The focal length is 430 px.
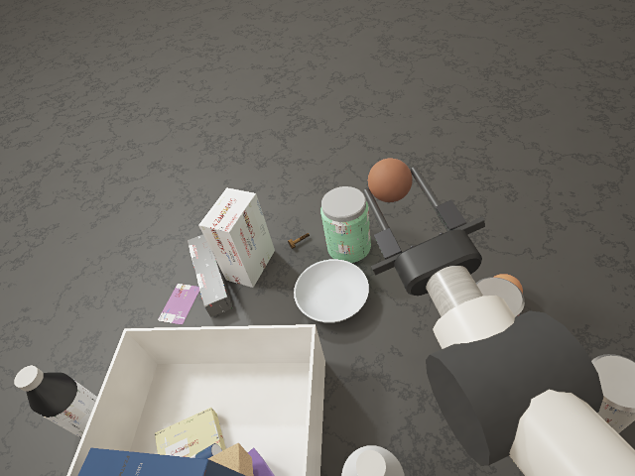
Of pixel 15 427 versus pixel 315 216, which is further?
pixel 315 216

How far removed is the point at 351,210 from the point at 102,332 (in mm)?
523

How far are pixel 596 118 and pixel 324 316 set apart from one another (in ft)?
2.714

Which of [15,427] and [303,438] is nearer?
[303,438]

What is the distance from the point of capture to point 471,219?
87.3 cm

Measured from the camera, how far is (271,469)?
2.011ft

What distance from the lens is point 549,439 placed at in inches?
12.39

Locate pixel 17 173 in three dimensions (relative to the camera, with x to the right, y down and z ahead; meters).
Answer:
(-0.851, -0.184, 1.216)

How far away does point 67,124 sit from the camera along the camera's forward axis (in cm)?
136.0

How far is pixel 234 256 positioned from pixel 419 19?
3.966ft

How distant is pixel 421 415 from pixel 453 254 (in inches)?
12.31

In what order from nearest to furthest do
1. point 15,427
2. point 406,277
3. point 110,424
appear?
1. point 406,277
2. point 110,424
3. point 15,427

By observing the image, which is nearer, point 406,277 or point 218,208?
point 406,277

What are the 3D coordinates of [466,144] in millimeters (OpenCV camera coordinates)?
(359, -225, 1031)

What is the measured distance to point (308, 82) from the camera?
4.354 ft

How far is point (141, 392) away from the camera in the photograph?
0.697 meters

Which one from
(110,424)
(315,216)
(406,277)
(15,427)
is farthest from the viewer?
(315,216)

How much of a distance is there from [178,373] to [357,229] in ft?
1.306

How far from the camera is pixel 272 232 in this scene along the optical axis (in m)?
0.926

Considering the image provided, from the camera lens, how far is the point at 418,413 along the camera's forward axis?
640mm

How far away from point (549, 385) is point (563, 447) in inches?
1.80

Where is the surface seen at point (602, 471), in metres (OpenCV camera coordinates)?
(0.193, 0.158, 0.291)

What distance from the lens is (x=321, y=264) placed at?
81.3 cm
